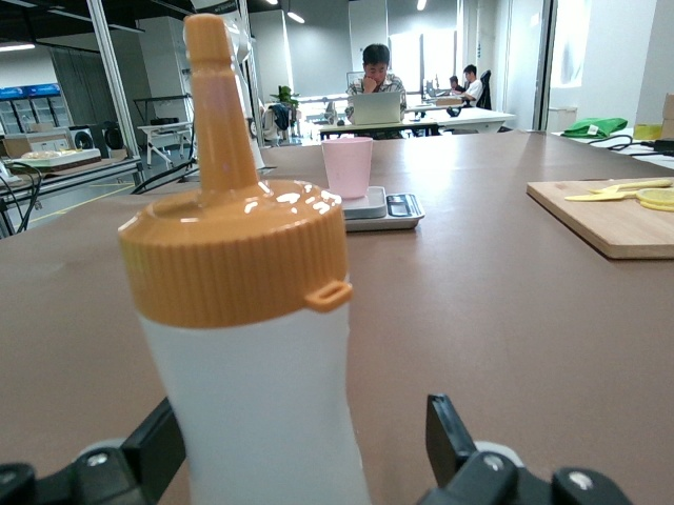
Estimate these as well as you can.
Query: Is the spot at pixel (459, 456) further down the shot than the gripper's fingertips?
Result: Yes.
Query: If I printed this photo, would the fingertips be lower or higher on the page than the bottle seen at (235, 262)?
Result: Lower.
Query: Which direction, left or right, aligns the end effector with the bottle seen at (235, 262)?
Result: Left.
